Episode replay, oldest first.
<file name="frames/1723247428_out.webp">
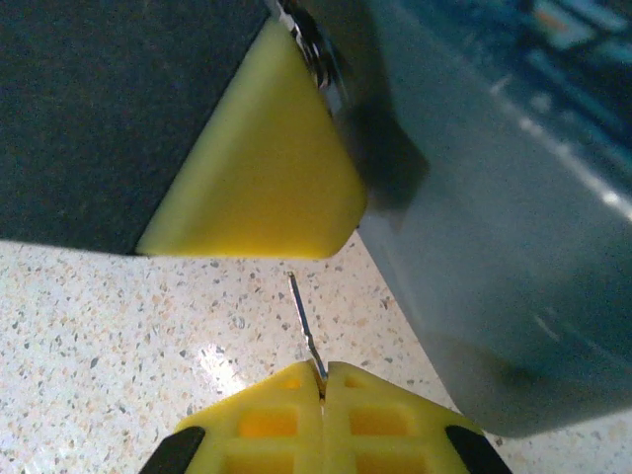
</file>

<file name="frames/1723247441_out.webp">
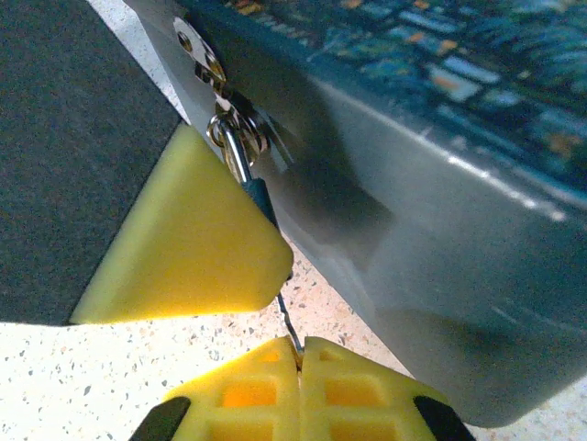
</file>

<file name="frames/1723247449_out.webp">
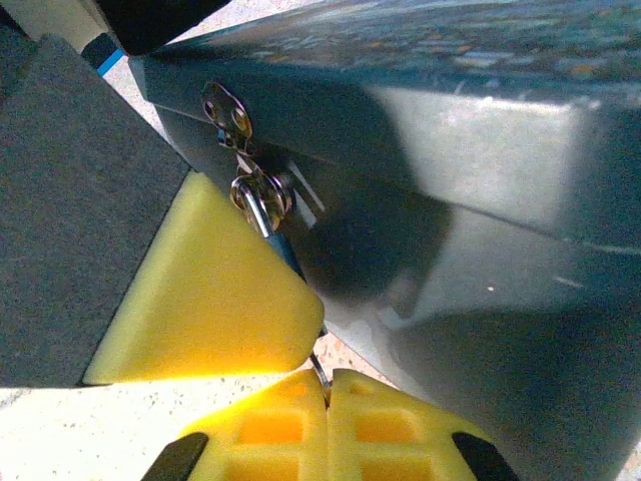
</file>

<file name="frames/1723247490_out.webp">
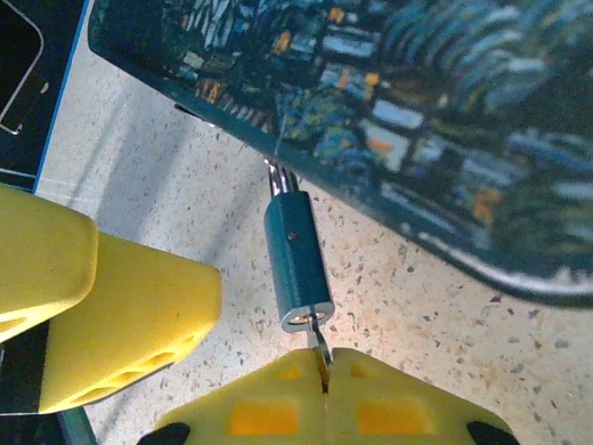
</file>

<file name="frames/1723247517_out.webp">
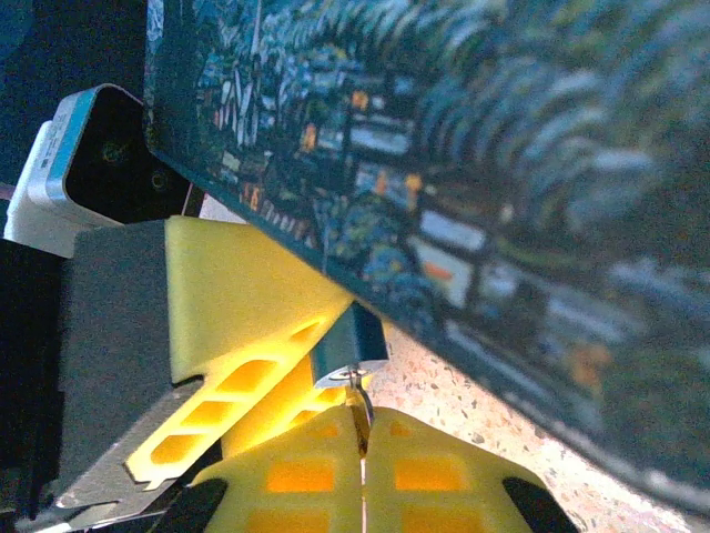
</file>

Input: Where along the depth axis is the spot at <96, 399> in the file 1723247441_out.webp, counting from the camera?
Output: The distance between the lens and the spot at <96, 399> in the file 1723247441_out.webp is 17.7 cm.
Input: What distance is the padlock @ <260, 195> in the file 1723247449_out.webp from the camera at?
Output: The estimated depth of the padlock @ <260, 195> in the file 1723247449_out.webp from the camera is 9.2 cm.
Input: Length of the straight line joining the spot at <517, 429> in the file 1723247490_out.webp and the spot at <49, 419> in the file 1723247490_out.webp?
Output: The straight-line distance between the spot at <517, 429> in the file 1723247490_out.webp and the spot at <49, 419> in the file 1723247490_out.webp is 33.8 cm.
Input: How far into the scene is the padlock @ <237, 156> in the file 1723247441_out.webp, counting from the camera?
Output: The camera sees the padlock @ <237, 156> in the file 1723247441_out.webp at a depth of 9.7 cm.
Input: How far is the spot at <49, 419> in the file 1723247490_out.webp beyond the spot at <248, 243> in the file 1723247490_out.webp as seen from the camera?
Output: The range offset of the spot at <49, 419> in the file 1723247490_out.webp beyond the spot at <248, 243> in the file 1723247490_out.webp is 14.1 cm.
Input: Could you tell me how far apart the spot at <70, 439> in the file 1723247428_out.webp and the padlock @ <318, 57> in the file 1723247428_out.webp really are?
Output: The 3D distance between the spot at <70, 439> in the file 1723247428_out.webp and the padlock @ <318, 57> in the file 1723247428_out.webp comes to 18.5 cm.
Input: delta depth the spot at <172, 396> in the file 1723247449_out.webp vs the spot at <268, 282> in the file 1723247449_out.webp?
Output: The camera's distance to the spot at <172, 396> in the file 1723247449_out.webp is greater than its distance to the spot at <268, 282> in the file 1723247449_out.webp by 13.9 cm.
